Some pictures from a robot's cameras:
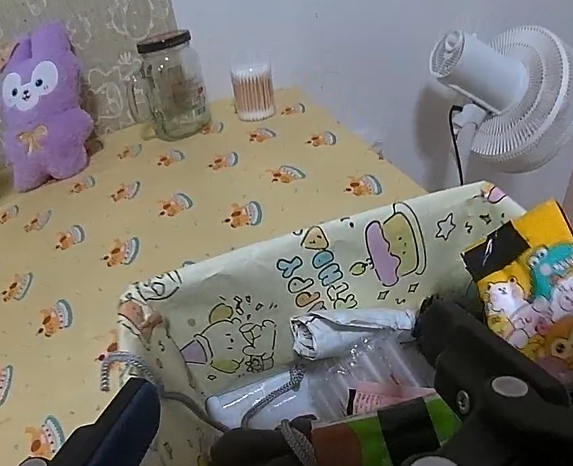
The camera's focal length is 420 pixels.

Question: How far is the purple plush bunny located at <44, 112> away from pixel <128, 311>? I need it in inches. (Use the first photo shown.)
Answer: Approximately 17.5 inches.

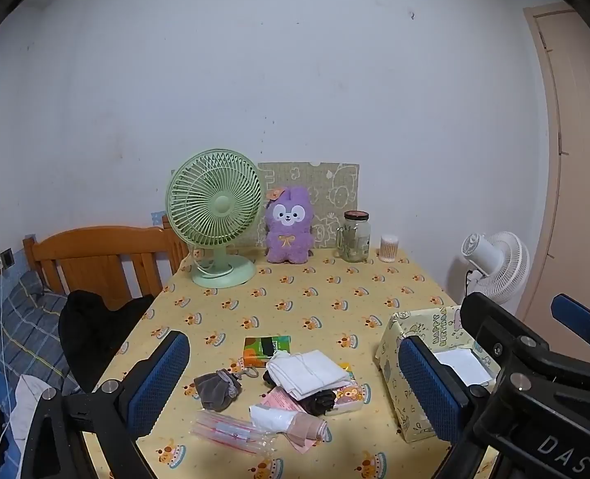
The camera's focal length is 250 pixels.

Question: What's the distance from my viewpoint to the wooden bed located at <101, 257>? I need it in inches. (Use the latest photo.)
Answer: Approximately 30.2 inches.

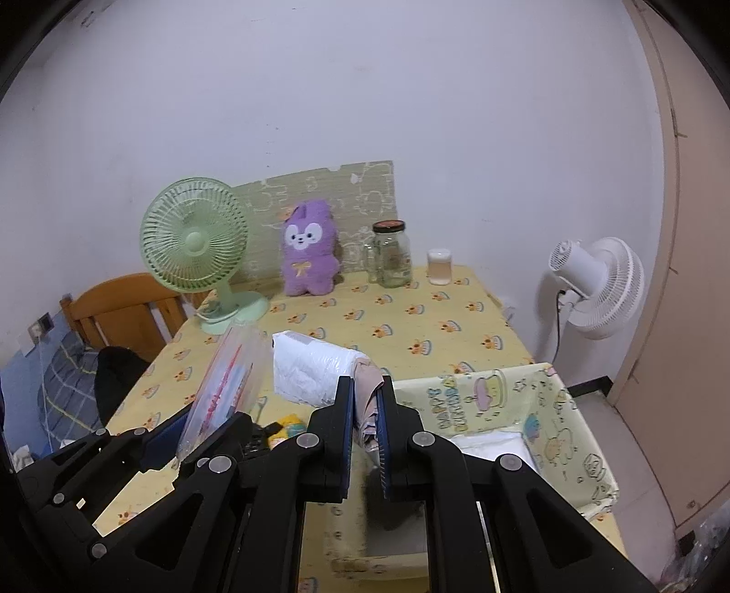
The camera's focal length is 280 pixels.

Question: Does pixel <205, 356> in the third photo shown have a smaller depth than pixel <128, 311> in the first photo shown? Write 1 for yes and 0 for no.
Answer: 0

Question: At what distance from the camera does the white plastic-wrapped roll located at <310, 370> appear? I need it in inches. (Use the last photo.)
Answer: Approximately 5.5 inches.

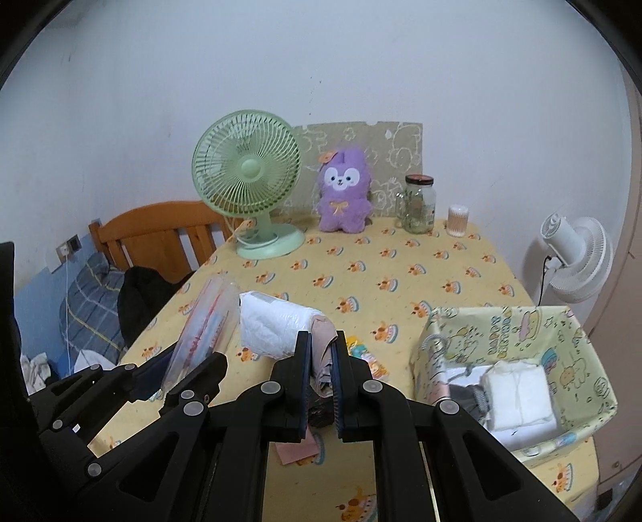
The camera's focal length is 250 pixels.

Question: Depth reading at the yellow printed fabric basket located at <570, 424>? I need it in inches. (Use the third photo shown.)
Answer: Approximately 6.8 inches.

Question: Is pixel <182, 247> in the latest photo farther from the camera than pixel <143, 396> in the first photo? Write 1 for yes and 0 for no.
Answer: 1

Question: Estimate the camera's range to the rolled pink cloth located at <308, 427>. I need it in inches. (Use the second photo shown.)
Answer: Approximately 8.3 inches.

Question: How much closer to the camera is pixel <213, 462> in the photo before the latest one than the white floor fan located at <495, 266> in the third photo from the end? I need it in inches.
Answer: 24.5 inches.

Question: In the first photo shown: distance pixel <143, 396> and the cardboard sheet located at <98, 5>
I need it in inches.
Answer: Approximately 24.0 inches.

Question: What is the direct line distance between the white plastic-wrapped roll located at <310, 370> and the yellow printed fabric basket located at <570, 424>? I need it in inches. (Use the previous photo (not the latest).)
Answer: Approximately 8.2 inches.

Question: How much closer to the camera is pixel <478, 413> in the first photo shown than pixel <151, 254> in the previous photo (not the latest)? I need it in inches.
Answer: 13.1 inches.

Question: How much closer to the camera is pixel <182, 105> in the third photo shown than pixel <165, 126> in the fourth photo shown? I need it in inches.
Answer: 5.1 inches.

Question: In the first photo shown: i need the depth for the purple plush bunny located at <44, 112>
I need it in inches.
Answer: Approximately 18.4 inches.

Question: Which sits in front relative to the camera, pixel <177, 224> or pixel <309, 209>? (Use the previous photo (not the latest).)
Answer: Pixel <177, 224>.

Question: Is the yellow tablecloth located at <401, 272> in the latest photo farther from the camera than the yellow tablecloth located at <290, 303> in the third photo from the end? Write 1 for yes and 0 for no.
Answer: 0

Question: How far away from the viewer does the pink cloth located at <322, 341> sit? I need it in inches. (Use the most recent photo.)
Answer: Approximately 4.4 inches.

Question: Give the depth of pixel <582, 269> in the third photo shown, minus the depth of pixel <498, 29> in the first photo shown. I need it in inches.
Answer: -9.0 inches.

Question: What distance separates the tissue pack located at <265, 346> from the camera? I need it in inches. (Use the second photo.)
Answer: Approximately 14.5 inches.

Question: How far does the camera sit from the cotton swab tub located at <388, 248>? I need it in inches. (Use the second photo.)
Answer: Approximately 28.5 inches.

